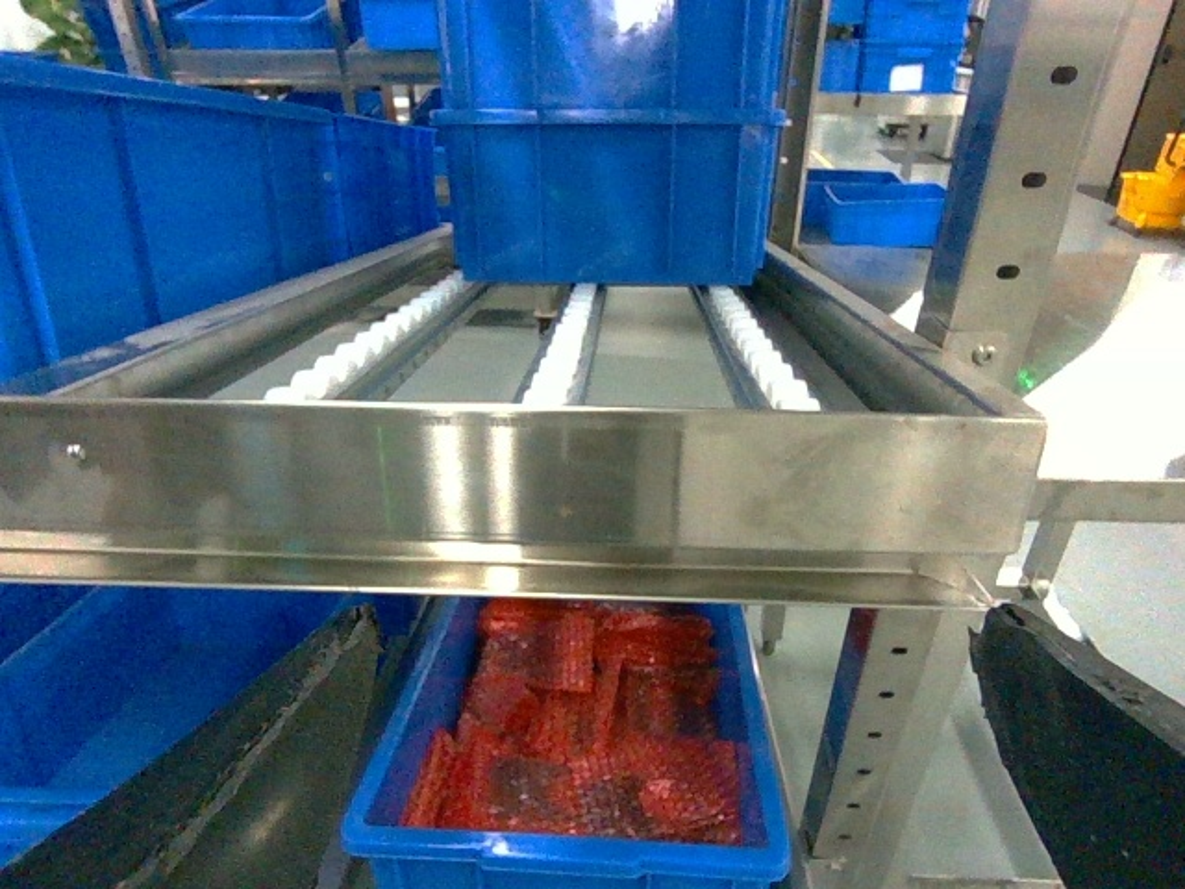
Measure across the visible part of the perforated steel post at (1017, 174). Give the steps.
True span ≈ 6.4 cm
Edge pixels: (956, 155), (1074, 192)
Span in pixels = sqrt((1074 - 956)^2 + (192 - 155)^2) = 124 px
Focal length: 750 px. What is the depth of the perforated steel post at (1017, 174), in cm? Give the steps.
Distance from the camera = focal length * true span / span in pixels = 750 * 6.4 / 124 = 38.7 cm
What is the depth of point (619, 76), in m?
0.708
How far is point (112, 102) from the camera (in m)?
0.456
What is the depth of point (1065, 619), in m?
1.252
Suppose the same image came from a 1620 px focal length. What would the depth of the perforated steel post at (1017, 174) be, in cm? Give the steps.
Distance from the camera = focal length * true span / span in pixels = 1620 * 6.4 / 124 = 83.6 cm
